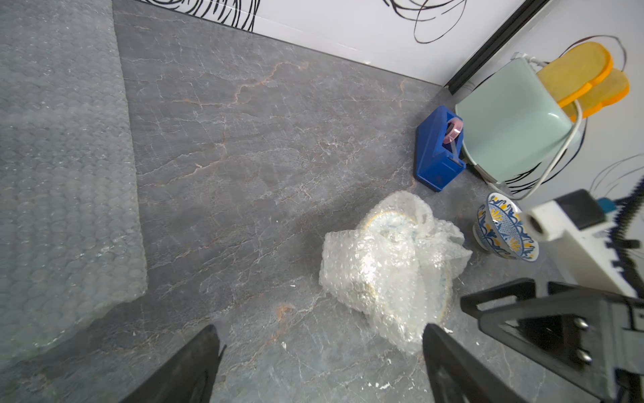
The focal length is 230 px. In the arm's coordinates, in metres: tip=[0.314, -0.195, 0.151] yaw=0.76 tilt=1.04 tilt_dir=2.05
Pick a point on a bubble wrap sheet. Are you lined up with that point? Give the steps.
Bubble wrap sheet: at (72, 269)
Where the gripper would land if it went straight down: (252, 334)
Gap right in the picture ~ -0.146 m
Gap up in the picture ~ 0.041 m
Picture right, in the arm's axes = (cos(yaw), sin(yaw)) = (cos(0.76), sin(0.76)) = (0.725, 0.689)
Picture up, in the arm's axes = (-sin(yaw), cos(yaw)) = (-0.689, 0.725)
Move = gap right * picture right + gap up * picture up = -0.146 * (0.725, 0.689) + 0.041 * (-0.689, 0.725) = (-0.134, -0.071) m
Goal = tip + move = (0.314, -0.195) + (-0.134, -0.071) = (0.180, -0.266) m
Length of the move = sqrt((-0.134)**2 + (-0.071)**2) = 0.152 m
Lined up (within 0.02 m)? 0.152 >= 0.02, so no
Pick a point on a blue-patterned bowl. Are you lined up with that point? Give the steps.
Blue-patterned bowl: at (495, 234)
Where the gripper would land if it went straight down: (252, 334)
Gap right in the picture ~ 0.352 m
Gap up in the picture ~ 0.132 m
Picture right, in the arm's axes = (cos(yaw), sin(yaw)) = (cos(0.76), sin(0.76)) = (0.725, 0.689)
Picture up, in the arm's axes = (-sin(yaw), cos(yaw)) = (-0.689, 0.725)
Move = gap right * picture right + gap up * picture up = 0.352 * (0.725, 0.689) + 0.132 * (-0.689, 0.725) = (0.164, 0.338) m
Goal = tip + move = (0.314, -0.195) + (0.164, 0.338) = (0.478, 0.143) m
Length of the move = sqrt(0.164**2 + 0.338**2) = 0.376 m
Lined up (within 0.02 m)? 0.376 >= 0.02, so no
